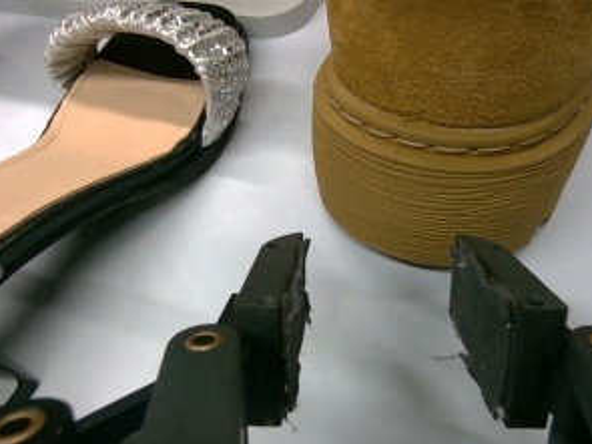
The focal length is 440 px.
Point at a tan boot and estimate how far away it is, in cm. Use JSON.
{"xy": [460, 83], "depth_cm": 9.9}
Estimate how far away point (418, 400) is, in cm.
11.9
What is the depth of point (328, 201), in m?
0.15
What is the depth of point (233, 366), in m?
0.06
